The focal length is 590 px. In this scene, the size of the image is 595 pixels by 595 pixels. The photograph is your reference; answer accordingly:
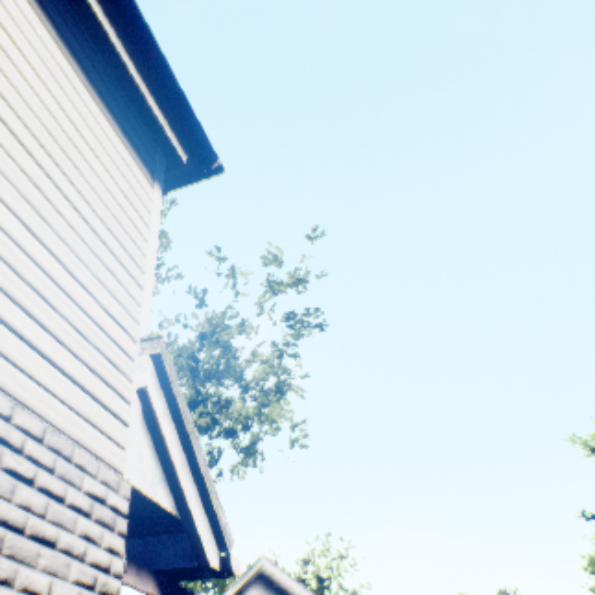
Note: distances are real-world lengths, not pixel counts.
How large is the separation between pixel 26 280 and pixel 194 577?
2745 millimetres

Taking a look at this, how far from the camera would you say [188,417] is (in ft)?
13.9

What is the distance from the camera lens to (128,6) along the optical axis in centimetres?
452

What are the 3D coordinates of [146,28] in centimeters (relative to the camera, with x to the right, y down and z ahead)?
(-125, -215, 472)

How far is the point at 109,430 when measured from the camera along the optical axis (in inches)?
137

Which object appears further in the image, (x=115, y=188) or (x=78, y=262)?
(x=115, y=188)

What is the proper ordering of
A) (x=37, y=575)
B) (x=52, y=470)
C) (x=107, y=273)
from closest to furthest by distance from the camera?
1. (x=37, y=575)
2. (x=52, y=470)
3. (x=107, y=273)

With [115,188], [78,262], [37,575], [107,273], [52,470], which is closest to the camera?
[37,575]

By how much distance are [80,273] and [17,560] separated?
5.87 feet

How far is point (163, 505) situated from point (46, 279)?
1.76 m

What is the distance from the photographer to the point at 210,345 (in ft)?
81.5

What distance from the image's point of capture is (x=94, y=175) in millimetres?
4140

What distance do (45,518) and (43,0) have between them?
352 centimetres

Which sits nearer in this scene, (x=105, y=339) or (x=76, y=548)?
(x=76, y=548)

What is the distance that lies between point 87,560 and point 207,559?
138cm

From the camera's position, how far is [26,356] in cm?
288

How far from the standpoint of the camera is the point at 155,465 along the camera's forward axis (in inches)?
155

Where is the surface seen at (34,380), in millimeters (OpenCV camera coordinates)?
(-1397, 434, 2889)

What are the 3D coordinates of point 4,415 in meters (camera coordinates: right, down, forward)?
(-1.42, 0.56, 2.61)

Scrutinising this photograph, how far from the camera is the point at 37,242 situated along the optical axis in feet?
10.6

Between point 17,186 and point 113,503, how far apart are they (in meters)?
1.94

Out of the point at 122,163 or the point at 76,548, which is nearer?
the point at 76,548

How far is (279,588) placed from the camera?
91.2 feet
